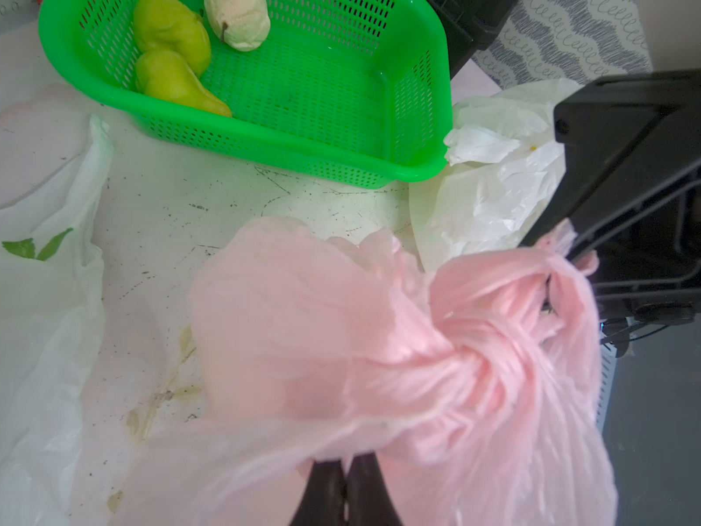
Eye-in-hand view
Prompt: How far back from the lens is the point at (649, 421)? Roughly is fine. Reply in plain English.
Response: In camera coordinates, the point at (649, 421) has a depth of 46 centimeters.

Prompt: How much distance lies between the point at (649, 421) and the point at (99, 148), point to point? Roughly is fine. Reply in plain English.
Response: From the point at (649, 421) to the point at (99, 148) it is 78 centimeters.

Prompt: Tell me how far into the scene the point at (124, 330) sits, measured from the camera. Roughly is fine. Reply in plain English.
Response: The z-distance from the camera to the point at (124, 330) is 27 centimeters.

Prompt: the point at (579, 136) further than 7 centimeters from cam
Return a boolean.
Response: True

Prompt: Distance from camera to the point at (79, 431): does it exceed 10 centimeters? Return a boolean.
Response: True

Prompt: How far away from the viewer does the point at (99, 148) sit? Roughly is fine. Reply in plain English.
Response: The camera depth at the point at (99, 148) is 27 centimeters.

